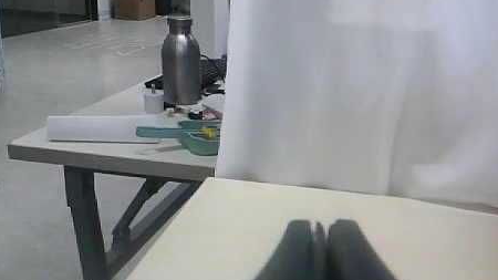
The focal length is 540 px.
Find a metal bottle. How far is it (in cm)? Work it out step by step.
Location: (180, 48)
Endpoints: (179, 15), (182, 104)
Apparent size = sqrt((182 - 179)**2 + (104 - 15)**2) = 89 px
True size ~ 15.3 cm
Depth = focal length * true size / apparent size = 540 * 15.3 / 89 = 92.8 cm
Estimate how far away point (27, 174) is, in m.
2.075
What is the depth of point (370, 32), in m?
0.646
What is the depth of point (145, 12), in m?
5.060
